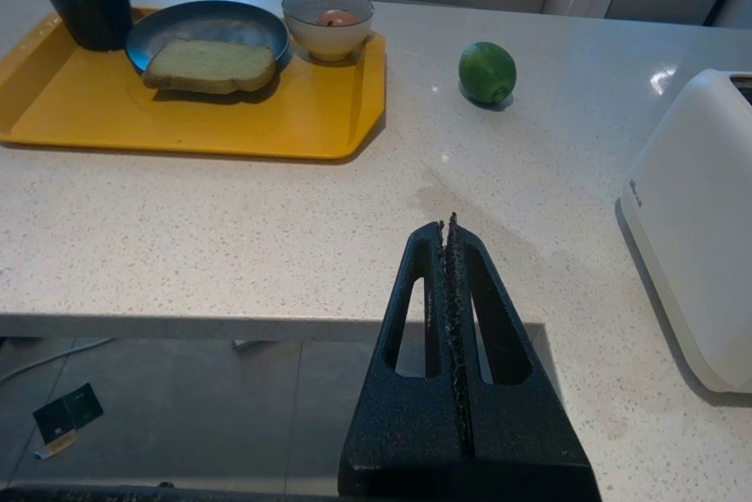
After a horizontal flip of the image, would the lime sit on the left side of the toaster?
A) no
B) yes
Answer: A) no
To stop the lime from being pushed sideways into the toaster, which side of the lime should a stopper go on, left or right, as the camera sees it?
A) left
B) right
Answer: B) right
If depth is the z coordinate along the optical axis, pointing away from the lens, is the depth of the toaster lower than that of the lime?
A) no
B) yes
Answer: B) yes
